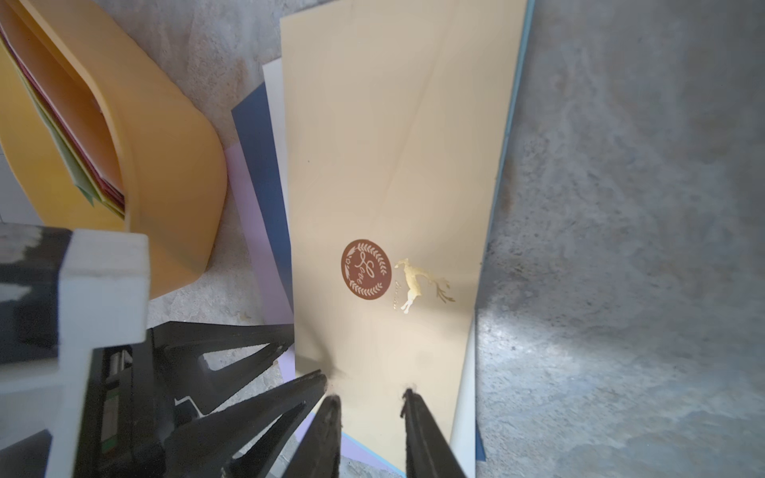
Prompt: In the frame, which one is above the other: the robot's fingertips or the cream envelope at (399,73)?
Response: the cream envelope at (399,73)

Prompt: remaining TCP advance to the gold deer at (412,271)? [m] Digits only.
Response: 0.054

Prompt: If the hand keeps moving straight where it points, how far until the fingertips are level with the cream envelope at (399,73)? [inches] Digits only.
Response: 2.8

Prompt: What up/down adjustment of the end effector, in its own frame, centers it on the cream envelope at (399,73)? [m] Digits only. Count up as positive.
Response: +0.100

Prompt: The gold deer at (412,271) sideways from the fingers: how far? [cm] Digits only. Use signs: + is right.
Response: +2.0

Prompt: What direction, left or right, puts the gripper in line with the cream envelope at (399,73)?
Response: right

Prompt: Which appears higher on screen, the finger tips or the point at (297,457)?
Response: the finger tips

